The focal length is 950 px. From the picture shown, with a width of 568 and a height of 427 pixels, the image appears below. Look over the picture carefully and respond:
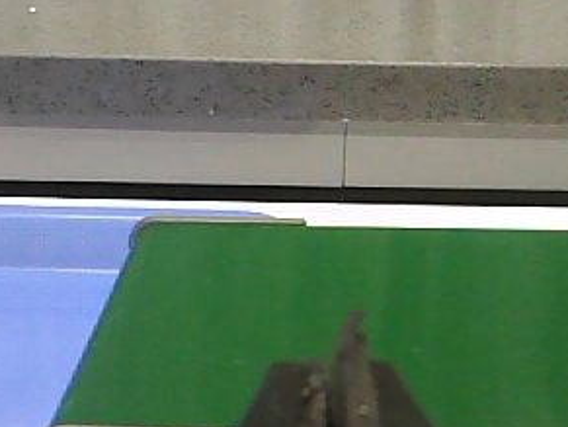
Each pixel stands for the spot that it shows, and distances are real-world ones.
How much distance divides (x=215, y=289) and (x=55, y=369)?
10.9 centimetres

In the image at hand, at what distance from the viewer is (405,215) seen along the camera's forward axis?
0.613 metres

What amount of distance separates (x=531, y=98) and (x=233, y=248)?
25.7 cm

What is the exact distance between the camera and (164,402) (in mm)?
321

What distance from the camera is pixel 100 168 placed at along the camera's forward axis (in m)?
0.634

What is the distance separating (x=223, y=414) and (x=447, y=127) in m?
0.337

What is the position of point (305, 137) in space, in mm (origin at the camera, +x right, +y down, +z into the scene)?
(14, -49, 615)

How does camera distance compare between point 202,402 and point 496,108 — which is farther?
point 496,108

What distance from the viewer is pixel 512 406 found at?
317 millimetres

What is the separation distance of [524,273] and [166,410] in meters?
0.165

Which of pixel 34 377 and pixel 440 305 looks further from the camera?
pixel 34 377

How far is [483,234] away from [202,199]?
0.257 metres

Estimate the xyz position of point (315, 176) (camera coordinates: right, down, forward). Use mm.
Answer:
(21, -25, 630)

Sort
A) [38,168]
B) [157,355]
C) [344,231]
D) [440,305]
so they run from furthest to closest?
[38,168]
[344,231]
[440,305]
[157,355]

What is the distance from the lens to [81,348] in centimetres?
47.0

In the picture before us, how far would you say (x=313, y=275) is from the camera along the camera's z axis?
0.399m

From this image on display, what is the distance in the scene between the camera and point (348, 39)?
0.626 metres

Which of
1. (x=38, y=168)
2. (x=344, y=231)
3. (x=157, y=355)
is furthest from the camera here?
(x=38, y=168)

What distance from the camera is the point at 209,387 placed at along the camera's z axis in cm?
33.0

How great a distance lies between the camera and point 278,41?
2.035ft

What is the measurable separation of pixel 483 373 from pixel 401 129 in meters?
0.296

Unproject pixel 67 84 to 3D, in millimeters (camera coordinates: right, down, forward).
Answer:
(-133, -79, 598)

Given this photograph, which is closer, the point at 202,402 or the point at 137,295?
the point at 202,402
